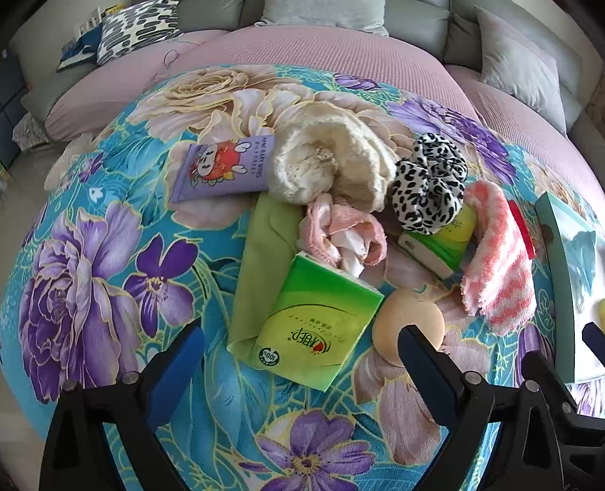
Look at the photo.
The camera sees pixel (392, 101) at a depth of 27.5 centimeters.
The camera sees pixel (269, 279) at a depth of 14.8 centimeters.
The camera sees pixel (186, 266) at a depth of 15.8 centimeters.
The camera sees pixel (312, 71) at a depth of 31.7 centimeters.
